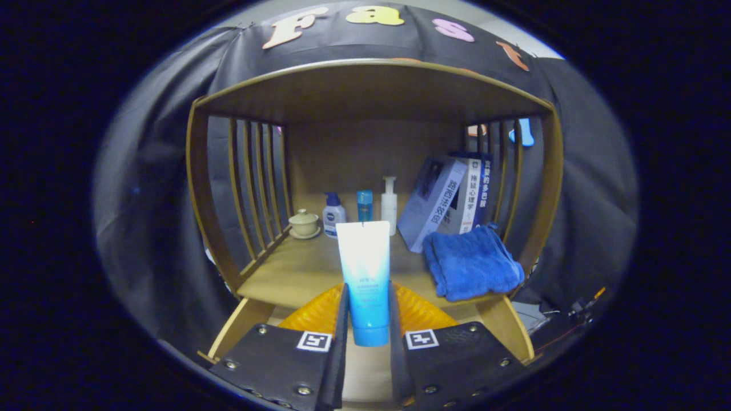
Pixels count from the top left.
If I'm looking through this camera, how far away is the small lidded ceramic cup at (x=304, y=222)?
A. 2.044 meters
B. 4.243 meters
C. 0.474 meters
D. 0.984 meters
C
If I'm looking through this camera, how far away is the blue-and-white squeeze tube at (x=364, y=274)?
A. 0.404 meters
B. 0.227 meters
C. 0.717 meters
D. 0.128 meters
D
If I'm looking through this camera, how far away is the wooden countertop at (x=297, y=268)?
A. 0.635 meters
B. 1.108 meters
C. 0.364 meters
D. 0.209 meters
C
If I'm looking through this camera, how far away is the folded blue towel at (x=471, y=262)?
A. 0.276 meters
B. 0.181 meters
A
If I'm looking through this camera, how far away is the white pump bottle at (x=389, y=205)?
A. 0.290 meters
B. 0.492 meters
B
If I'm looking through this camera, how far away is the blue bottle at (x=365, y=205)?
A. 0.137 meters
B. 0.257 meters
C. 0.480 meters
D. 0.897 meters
C
